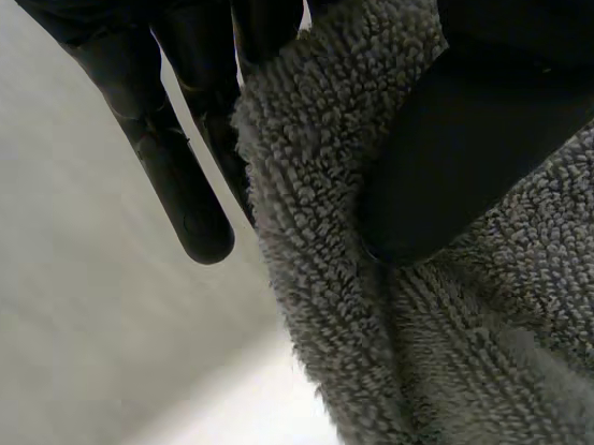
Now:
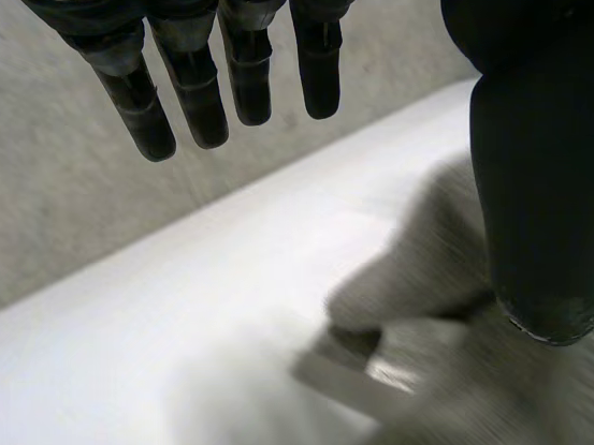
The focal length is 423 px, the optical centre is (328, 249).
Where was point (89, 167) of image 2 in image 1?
[158, 306]
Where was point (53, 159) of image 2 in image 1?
[121, 304]
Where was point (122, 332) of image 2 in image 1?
out of view
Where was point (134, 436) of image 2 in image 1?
out of view
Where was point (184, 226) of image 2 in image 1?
[262, 353]
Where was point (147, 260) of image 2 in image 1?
[232, 404]
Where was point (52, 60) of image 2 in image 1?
[115, 204]
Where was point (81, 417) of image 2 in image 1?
out of view
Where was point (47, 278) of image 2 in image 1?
[124, 434]
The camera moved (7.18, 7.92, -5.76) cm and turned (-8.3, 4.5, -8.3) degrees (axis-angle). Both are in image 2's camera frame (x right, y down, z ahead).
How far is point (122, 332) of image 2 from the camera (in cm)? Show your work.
In image 1: out of view, so can't triangulate
Depth by eye ~ 42.2 cm
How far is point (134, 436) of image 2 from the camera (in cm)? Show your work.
In image 1: out of view, so can't triangulate
Depth by eye ~ 29.4 cm
